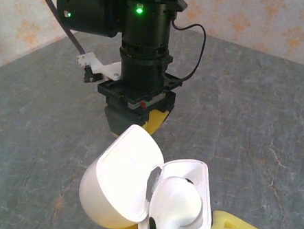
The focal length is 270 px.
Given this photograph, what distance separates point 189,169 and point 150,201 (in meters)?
0.035

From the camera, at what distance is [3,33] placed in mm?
579

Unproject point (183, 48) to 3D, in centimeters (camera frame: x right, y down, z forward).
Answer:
(7.7, -15.7, 65.3)

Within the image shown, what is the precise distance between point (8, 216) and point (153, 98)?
22.4 centimetres

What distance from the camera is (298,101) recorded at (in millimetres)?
499

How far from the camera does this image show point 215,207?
1.083 feet

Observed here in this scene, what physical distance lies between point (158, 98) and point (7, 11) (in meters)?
0.413

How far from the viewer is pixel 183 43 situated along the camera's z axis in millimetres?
675

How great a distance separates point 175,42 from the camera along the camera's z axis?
67.4cm

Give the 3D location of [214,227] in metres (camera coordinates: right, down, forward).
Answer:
(0.018, 0.033, 0.075)

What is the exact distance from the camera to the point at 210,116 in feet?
1.523

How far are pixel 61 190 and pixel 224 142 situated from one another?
246 millimetres

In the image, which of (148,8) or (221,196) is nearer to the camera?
(148,8)

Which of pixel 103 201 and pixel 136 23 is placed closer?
pixel 103 201

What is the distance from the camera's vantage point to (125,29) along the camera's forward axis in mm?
316

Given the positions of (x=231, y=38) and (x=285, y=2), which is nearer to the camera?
(x=285, y=2)

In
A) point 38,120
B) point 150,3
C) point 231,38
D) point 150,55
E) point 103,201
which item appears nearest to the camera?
point 103,201

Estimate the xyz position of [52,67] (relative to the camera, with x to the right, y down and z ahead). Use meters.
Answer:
(-0.207, -0.097, 0.582)

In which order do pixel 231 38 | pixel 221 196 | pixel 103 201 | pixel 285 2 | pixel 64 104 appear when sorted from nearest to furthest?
pixel 103 201
pixel 221 196
pixel 64 104
pixel 285 2
pixel 231 38

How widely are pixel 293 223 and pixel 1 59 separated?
24.18 inches

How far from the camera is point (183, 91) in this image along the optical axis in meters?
0.518

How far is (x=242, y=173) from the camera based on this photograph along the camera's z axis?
371 mm

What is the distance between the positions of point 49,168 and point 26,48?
36.3cm
